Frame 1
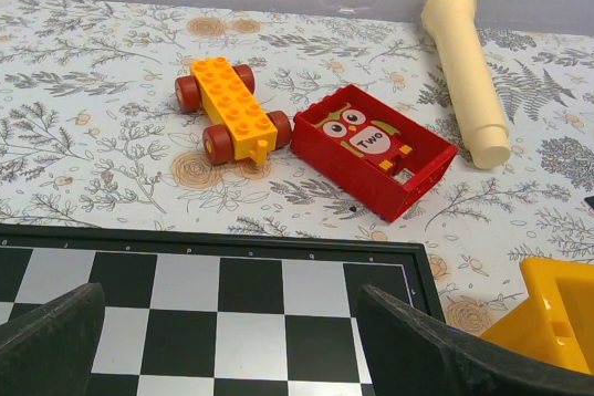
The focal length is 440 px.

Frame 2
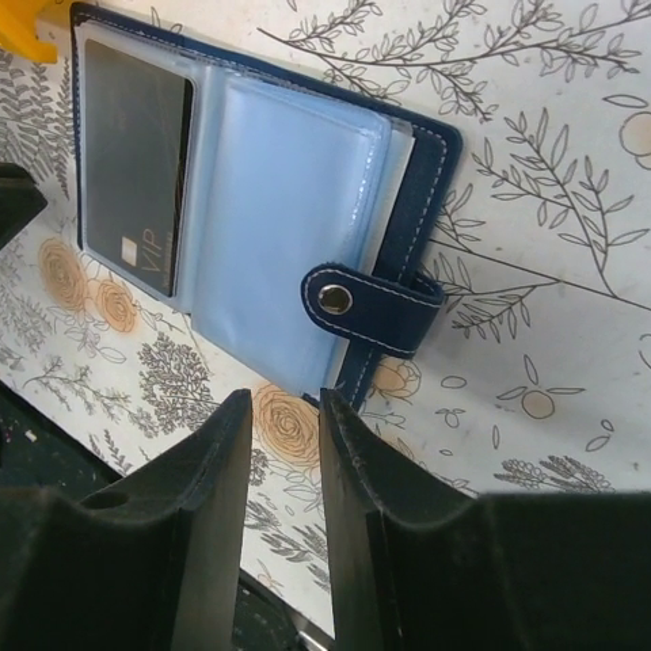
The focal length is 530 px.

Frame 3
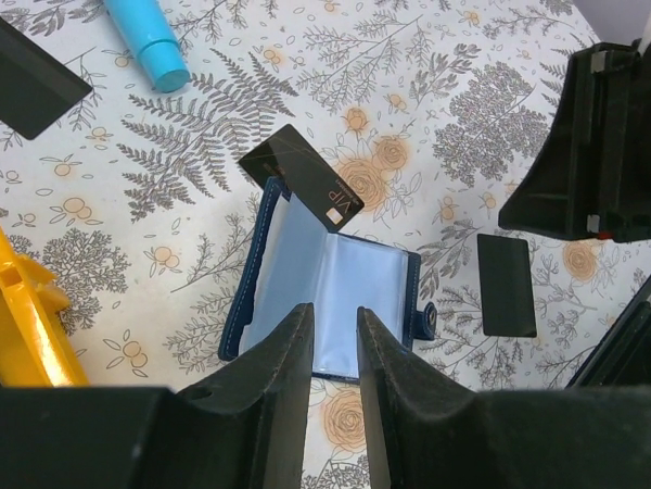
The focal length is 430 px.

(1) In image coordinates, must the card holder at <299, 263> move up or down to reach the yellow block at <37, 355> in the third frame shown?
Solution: Down
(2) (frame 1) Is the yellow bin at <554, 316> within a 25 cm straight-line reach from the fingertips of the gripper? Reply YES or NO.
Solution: YES
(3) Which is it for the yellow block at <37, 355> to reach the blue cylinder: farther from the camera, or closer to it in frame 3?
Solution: Farther
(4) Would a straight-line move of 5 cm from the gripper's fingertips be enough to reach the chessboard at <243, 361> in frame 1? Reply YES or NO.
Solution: NO
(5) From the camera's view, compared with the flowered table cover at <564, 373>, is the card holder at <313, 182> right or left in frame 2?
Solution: Left
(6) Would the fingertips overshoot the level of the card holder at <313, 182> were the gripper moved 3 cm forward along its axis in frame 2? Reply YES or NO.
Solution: NO
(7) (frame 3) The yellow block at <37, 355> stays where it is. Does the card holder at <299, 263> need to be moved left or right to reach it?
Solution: Left
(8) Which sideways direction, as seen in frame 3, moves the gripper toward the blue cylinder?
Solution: Left
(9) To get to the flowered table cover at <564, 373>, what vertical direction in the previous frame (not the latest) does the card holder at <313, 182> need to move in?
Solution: Down
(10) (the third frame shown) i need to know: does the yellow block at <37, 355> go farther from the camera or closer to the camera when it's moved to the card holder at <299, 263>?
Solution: Farther
